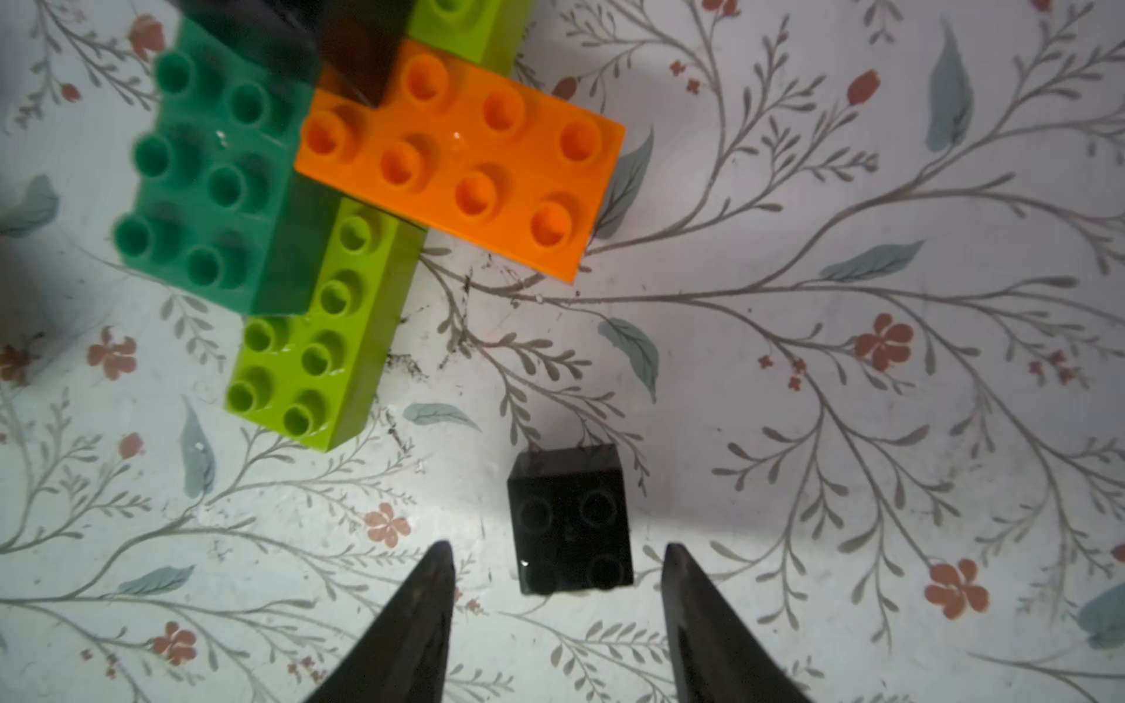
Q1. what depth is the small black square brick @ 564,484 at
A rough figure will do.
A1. around 4 in

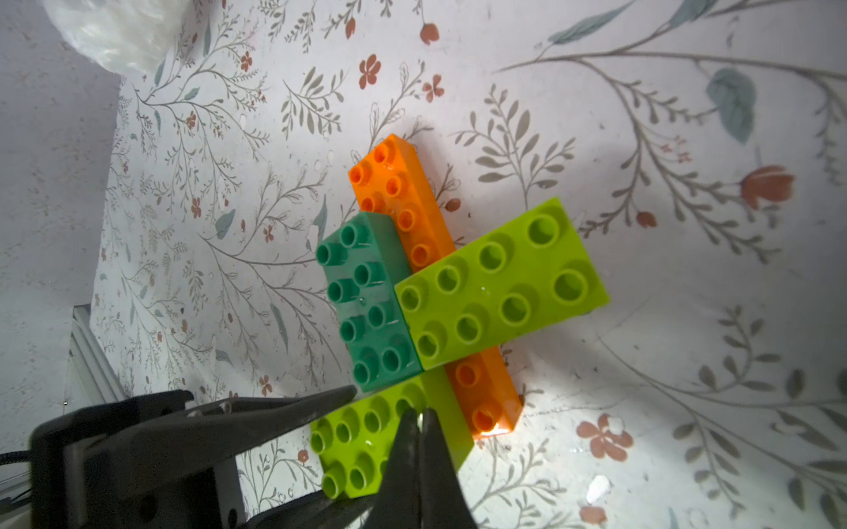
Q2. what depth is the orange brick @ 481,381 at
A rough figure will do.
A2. around 4 in

